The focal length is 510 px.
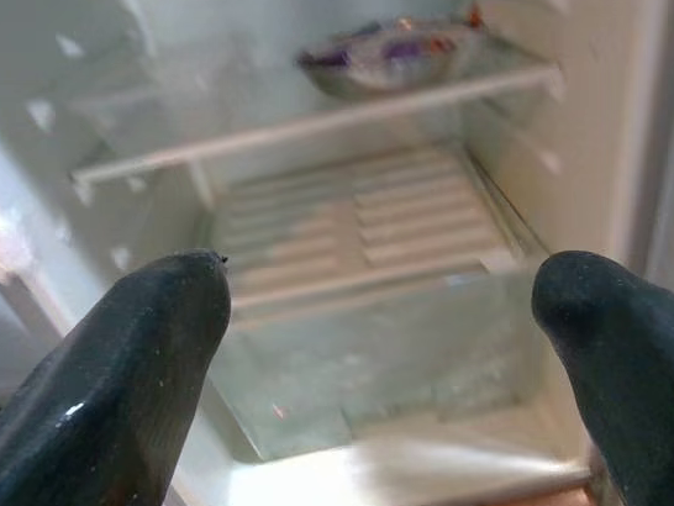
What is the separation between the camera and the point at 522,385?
58.4 centimetres

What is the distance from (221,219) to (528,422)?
17.16 inches

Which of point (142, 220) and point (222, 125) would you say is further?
point (142, 220)

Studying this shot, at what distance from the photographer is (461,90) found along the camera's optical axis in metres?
0.379

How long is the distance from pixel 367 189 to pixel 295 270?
159 mm

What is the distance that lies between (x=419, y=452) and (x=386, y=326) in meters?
0.183

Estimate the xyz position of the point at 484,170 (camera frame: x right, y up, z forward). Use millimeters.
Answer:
(176, 98, 595)

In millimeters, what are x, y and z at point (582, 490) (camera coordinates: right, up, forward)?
(271, -263, 551)

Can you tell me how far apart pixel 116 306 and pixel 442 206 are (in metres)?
0.491

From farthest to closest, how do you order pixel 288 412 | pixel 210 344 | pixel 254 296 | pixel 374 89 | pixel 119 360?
pixel 288 412, pixel 254 296, pixel 374 89, pixel 210 344, pixel 119 360

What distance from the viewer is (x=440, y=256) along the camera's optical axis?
469 millimetres

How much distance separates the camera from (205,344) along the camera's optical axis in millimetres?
93

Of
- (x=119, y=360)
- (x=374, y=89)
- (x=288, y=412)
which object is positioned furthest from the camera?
(x=288, y=412)

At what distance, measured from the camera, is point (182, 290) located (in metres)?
0.080

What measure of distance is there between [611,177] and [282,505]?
1.563 feet

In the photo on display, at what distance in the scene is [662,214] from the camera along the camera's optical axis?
0.306 meters

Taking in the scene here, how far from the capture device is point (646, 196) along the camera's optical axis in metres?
0.316

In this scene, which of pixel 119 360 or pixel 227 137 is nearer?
pixel 119 360

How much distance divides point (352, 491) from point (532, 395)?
0.776 ft

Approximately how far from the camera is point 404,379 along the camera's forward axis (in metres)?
0.559

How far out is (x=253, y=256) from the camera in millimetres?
532

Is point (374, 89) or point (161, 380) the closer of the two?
point (161, 380)

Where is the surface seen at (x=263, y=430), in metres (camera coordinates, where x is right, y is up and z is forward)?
(-0.084, -0.202, 0.584)
